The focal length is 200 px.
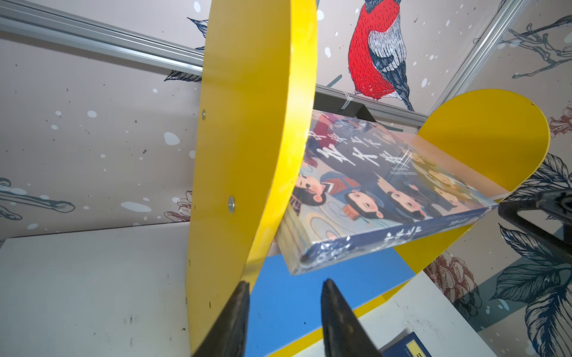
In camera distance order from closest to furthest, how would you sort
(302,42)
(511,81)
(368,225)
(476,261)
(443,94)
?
(302,42), (368,225), (511,81), (476,261), (443,94)

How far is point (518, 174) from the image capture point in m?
0.35

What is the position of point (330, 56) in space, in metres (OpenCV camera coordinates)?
(0.111, -0.271, 0.494)

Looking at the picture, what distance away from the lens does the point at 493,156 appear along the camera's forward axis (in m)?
0.38

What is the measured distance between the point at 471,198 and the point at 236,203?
0.22m

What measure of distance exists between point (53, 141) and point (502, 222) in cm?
111.4

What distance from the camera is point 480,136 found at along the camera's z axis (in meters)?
0.40

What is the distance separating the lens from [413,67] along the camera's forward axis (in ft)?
1.98

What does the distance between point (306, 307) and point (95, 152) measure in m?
0.50

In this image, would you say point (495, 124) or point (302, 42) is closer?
point (302, 42)

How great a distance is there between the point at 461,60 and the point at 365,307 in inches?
30.54

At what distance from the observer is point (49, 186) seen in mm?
412

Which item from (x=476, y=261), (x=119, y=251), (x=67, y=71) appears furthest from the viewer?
(x=476, y=261)

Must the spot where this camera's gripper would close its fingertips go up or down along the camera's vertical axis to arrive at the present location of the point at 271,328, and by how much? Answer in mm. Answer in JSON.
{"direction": "down", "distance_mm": 178}

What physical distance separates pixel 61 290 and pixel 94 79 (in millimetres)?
376

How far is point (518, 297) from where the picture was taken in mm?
569

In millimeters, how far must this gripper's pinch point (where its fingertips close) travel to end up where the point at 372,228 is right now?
55

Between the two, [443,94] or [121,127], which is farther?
[443,94]

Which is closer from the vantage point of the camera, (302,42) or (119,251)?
(302,42)

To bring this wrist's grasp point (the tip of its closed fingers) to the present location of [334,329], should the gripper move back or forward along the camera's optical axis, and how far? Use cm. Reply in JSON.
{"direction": "back", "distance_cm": 2.1}

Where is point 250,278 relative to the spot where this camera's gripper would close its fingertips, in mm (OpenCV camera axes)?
(-20, 9, 30)

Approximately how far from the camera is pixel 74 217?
464 millimetres

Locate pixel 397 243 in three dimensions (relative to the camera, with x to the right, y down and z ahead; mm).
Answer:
(74, 42, 131)

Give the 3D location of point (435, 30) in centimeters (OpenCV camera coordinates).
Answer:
(41.8, -37.3, 55.7)

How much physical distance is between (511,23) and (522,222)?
2.341 feet

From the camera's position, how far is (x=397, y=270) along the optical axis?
1.613 ft

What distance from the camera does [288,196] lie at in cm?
9.4
